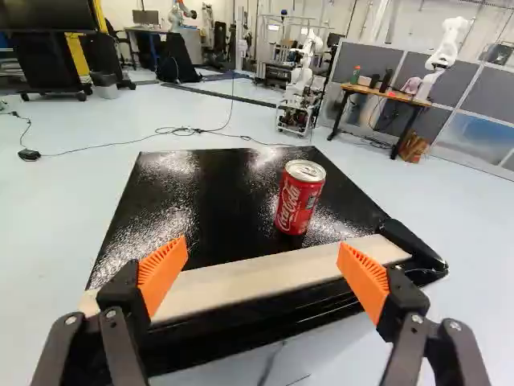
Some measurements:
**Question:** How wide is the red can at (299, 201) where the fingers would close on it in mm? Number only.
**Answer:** 52

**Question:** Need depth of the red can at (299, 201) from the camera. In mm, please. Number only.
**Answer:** 253

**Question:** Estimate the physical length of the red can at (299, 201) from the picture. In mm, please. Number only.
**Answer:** 114

